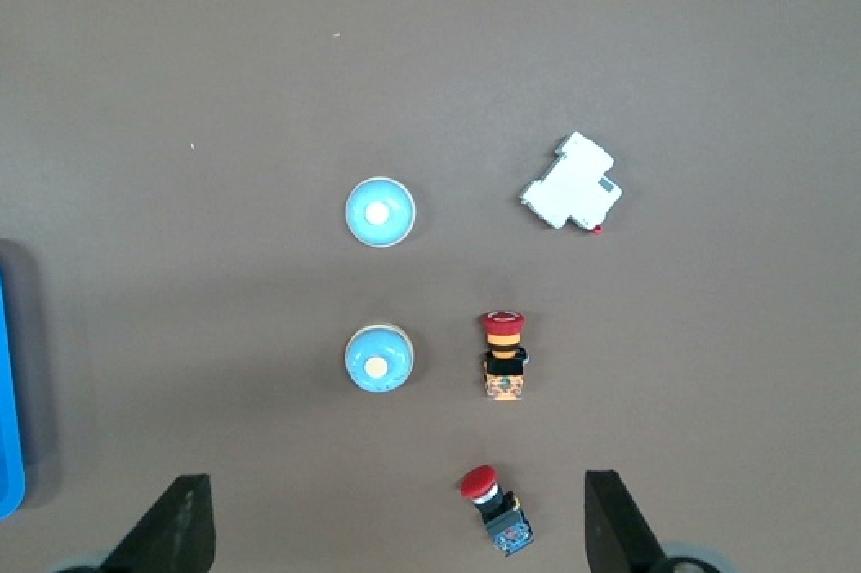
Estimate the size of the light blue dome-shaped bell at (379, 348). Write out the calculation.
True size ≈ 6.0 cm
Endpoints: (379, 325), (379, 392)
Size in the image = 392 - 325 = 67 px
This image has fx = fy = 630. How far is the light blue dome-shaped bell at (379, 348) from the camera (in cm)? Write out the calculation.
Depth = focal length · true size / size in the image = 630 · 6.0 / 67 = 56.4 cm
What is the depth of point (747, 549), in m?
0.619
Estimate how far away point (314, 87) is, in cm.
57.7
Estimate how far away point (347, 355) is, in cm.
57.7
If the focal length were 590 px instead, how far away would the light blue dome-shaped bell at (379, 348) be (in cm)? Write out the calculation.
Depth = focal length · true size / size in the image = 590 · 6.0 / 67 = 52.8 cm
